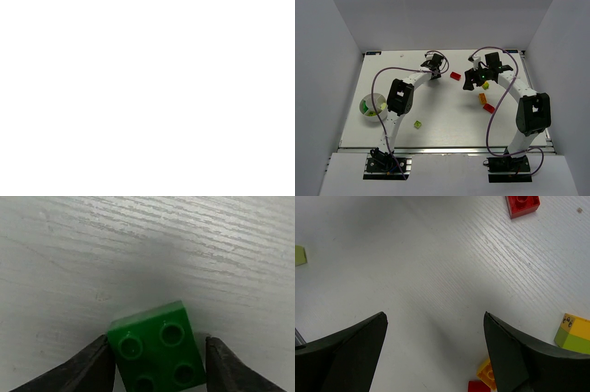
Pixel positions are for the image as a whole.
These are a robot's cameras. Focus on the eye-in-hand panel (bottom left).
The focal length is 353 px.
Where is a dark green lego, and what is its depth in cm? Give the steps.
Position in the image: (159, 367)
Endpoints: (117, 365), (194, 341)
Apparent size = √((194 − 117)² + (365 − 341)²) = 81 px
Real size ≈ 3.1 cm
Distance from the camera = focal length × real size / apparent size = 353 × 3.1 / 81 = 13.5 cm
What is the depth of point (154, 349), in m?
0.133
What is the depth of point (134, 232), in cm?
14.4
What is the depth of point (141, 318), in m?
0.136
